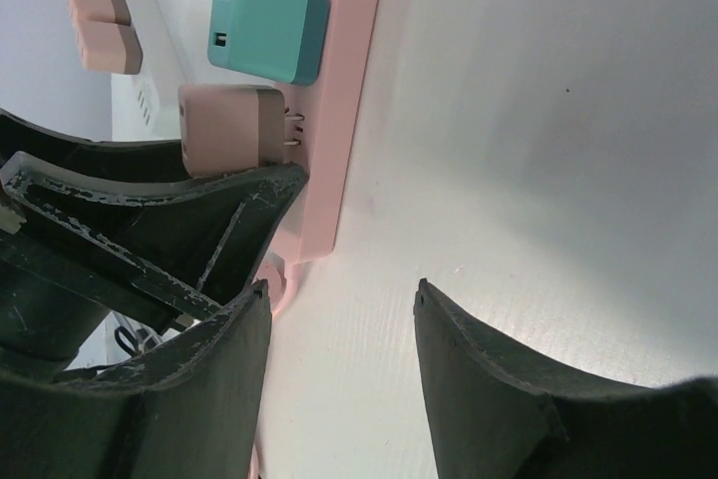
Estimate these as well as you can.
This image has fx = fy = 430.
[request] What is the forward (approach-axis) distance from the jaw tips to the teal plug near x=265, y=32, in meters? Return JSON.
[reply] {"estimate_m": 0.101}
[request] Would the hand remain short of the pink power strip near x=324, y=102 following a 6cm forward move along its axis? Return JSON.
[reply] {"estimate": true}
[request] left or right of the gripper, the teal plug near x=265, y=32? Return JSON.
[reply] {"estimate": "left"}
